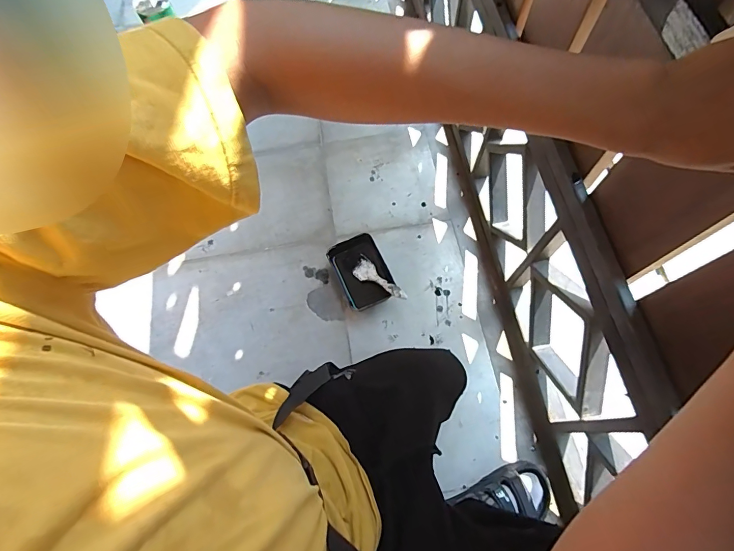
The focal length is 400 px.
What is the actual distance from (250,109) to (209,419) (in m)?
0.215

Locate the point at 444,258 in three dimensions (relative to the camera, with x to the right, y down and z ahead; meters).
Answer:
(0.190, -0.042, 0.986)

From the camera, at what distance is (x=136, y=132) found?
20.3cm

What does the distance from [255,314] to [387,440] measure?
0.511 m

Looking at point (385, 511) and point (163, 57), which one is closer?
point (163, 57)

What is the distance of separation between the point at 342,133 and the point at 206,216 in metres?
0.928

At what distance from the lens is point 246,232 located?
104.3cm

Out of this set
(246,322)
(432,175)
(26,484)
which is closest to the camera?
(26,484)

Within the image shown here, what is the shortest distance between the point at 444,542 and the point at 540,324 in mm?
491

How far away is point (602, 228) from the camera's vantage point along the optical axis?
1.791 ft

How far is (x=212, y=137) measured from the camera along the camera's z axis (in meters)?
0.227

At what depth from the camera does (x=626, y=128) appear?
9.29 inches

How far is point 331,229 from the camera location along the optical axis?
1.036 m

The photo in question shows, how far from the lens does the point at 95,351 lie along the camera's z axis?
0.236 metres

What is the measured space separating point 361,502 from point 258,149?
96.0 centimetres

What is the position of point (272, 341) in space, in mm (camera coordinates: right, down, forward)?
(-216, 152, 932)

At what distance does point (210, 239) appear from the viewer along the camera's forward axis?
1.038m

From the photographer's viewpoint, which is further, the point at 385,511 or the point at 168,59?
the point at 385,511

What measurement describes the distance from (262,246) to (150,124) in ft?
2.737

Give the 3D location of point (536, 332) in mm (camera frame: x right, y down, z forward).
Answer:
(349, 118, 822)

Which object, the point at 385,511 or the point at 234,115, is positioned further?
the point at 385,511

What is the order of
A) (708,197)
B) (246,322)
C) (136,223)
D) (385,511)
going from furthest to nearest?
(246,322), (385,511), (708,197), (136,223)

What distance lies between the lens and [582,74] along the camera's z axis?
0.229m
